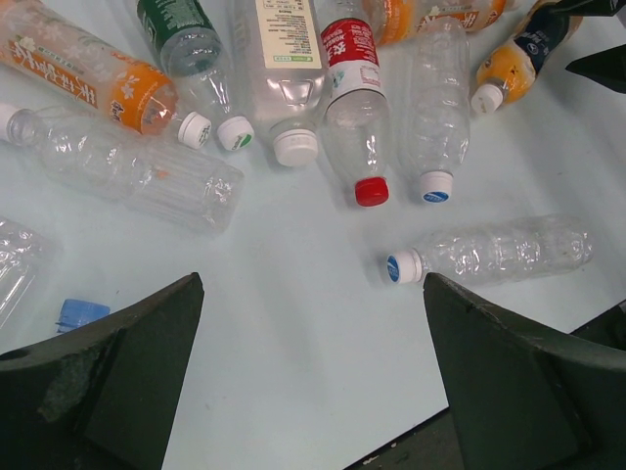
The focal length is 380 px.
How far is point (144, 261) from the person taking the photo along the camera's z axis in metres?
0.34

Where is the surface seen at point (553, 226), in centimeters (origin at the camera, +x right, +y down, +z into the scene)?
(23.8, -1.2, 38.1)

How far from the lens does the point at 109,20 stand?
39.3 cm

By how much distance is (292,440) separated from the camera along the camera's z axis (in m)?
0.32

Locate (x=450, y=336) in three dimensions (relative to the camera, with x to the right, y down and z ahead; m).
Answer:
(0.041, 0.030, 0.117)

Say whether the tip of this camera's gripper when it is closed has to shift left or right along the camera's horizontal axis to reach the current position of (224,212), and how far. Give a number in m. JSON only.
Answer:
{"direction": "left", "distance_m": 0.077}

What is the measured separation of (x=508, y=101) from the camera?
0.44m

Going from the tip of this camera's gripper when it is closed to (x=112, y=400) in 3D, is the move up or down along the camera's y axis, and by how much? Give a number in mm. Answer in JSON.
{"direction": "down", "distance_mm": 20}

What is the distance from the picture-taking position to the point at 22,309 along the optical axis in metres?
0.31

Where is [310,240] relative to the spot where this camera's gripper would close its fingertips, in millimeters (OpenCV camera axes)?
(-4, -16, 226)

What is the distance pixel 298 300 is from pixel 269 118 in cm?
16.8

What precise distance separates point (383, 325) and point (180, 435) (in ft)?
0.66

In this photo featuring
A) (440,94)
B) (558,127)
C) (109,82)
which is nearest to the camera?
(109,82)

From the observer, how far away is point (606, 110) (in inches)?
20.45

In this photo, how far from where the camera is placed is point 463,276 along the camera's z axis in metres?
0.35

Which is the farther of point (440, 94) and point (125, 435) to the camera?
point (440, 94)

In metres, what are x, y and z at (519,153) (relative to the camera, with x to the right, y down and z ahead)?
(0.249, -0.104, 0.464)

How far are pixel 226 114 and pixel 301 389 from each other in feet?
0.85

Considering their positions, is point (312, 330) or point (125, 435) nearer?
point (125, 435)

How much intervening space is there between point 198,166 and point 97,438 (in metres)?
0.27

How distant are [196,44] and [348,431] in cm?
37.3

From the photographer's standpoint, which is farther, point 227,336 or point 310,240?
point 310,240

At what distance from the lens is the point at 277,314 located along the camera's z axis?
1.145ft

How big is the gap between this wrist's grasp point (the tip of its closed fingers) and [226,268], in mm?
217

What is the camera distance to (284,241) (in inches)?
14.55

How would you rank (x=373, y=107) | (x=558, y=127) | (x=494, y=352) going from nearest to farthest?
(x=494, y=352)
(x=373, y=107)
(x=558, y=127)

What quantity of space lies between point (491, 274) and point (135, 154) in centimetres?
33.5
